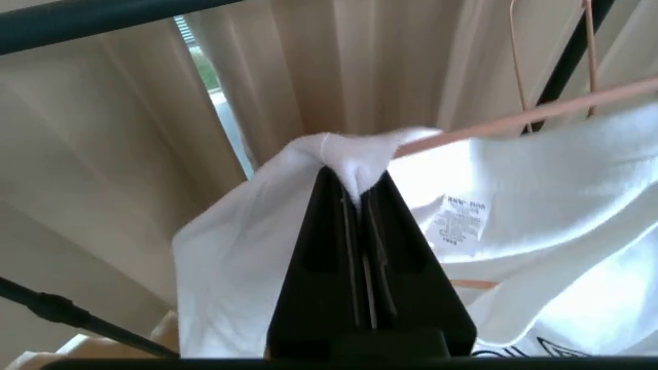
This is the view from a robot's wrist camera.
Find the distance between the spot at pixel (233,147) and the camera. Answer: about 25.4 inches
what is distance of the spot at pixel (83,116) to the camera Answer: about 20.5 inches
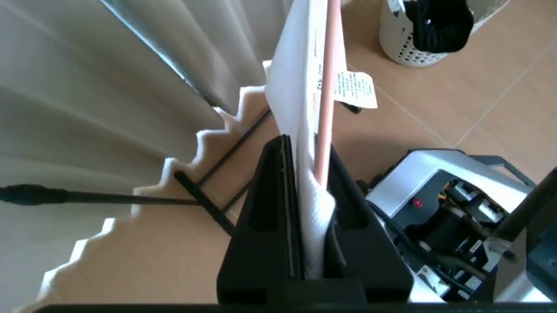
Find the distance between the spot at pixel (220,15) and the camera. Answer: about 30.8 inches
what is distance of the spot at pixel (259,70) to the camera Answer: about 46.8 inches
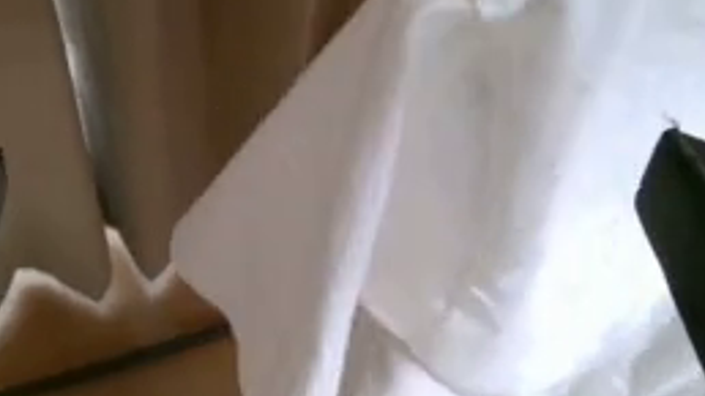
Find the distance between the spot at pixel (88,86) and the camera. Answer: about 33.7 inches
what is distance of the spot at pixel (80,296) to the camera Answer: about 50.2 inches
